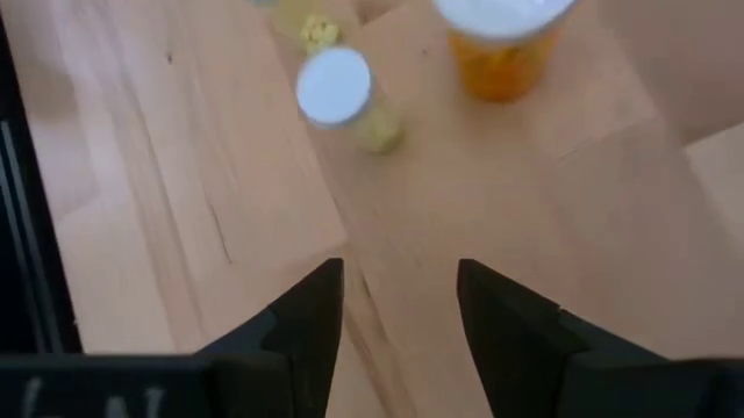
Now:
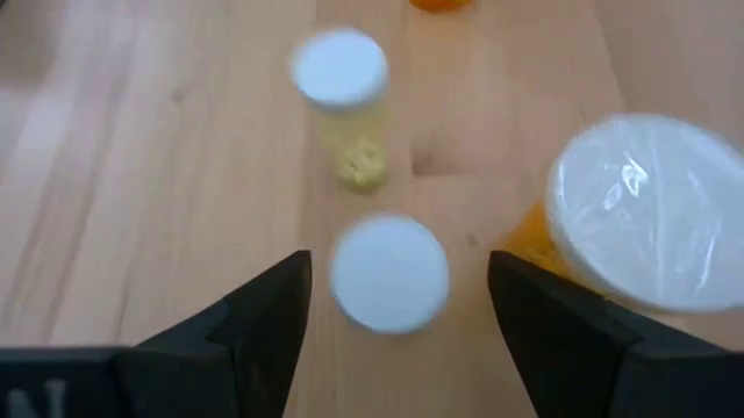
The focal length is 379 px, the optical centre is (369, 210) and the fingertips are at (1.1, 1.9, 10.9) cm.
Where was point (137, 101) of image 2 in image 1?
[145, 79]
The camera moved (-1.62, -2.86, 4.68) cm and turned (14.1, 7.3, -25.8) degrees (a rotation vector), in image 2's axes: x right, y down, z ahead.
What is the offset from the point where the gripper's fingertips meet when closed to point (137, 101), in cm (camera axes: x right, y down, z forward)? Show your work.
Match in image 1: (145, 79)
Lens distortion: small, but the parallax is too slight for a reliable depth
Depth: about 17.6 cm
Right of the camera = (x - centre x) * depth / focal length = (137 - 369) * 17.6 / 379 = -10.8 cm
Down from the camera = (y - centre y) * depth / focal length = (101 - 210) * 17.6 / 379 = -5.1 cm
Offset = (right, down, depth) - fingertips = (-10.8, -5.1, 17.6) - (1.1, 1.9, 10.9) = (-11.9, -7.0, 6.7) cm
If I closed now, would that point be between the fingertips? no
